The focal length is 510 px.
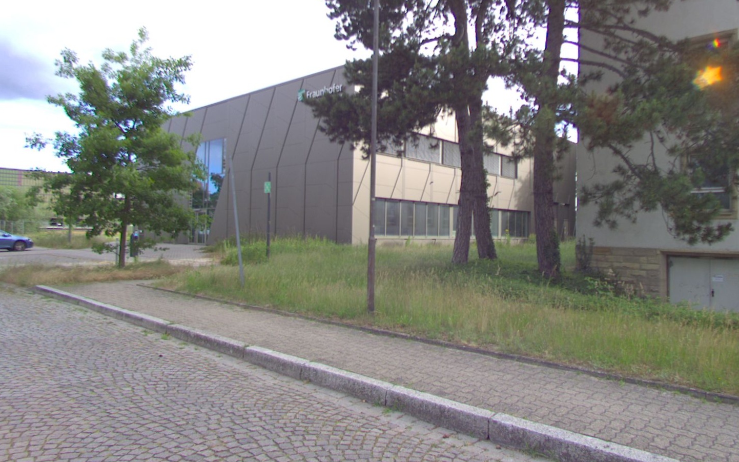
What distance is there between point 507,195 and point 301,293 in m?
31.5

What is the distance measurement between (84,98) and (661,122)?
1623cm

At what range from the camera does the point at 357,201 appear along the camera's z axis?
2688cm

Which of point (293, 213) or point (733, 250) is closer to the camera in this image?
point (733, 250)

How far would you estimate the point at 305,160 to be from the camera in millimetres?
29364

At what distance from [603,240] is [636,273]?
4.99 feet

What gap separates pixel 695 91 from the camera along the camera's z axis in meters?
10.3

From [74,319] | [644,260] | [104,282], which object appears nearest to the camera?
[74,319]

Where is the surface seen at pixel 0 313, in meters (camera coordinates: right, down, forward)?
(-6.56, 1.42, 9.41)

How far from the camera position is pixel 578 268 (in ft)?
60.2

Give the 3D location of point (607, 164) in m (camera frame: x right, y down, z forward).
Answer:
(8.40, -2.29, 17.68)

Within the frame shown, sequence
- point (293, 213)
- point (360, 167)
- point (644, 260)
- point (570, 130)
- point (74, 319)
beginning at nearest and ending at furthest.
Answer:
point (74, 319) < point (570, 130) < point (644, 260) < point (360, 167) < point (293, 213)

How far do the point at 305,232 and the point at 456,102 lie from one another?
786 inches

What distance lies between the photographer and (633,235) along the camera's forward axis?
1708 centimetres

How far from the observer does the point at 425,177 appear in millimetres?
30965

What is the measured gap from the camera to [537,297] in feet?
26.0

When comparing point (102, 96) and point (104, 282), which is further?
point (102, 96)

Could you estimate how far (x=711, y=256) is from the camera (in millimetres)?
15683

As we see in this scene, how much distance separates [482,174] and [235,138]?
21403mm

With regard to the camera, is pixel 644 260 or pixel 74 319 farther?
pixel 644 260

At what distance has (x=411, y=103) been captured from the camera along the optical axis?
1122 centimetres

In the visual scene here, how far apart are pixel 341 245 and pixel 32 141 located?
13.7 meters

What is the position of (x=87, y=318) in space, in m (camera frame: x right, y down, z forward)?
(-4.97, 1.50, 9.29)
